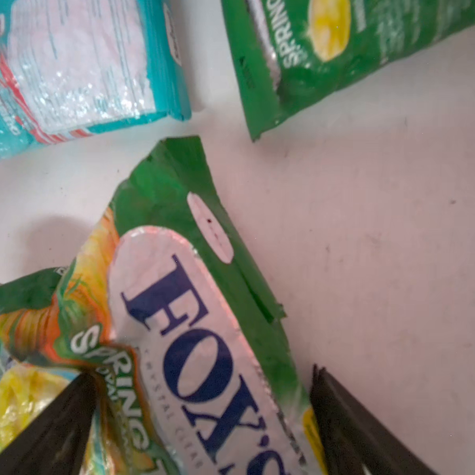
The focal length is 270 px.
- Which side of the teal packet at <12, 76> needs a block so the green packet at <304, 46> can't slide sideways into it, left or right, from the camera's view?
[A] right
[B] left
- A
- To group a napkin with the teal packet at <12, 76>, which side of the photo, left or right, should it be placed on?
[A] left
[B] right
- A
